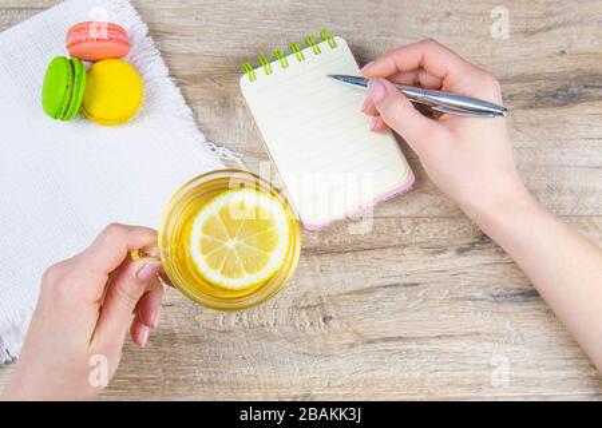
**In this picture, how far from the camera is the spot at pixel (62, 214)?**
Roughly 29.0 inches from the viewpoint.

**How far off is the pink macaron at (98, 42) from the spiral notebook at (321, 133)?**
Straight line: 6.7 inches.

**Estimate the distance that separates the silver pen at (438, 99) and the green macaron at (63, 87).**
That's roughly 10.2 inches.

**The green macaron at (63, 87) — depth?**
Somewhere near 27.8 inches.

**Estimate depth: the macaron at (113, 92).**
Roughly 28.2 inches from the viewpoint.

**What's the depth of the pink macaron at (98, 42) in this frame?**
Roughly 28.2 inches.

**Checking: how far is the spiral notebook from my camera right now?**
That's 29.1 inches.

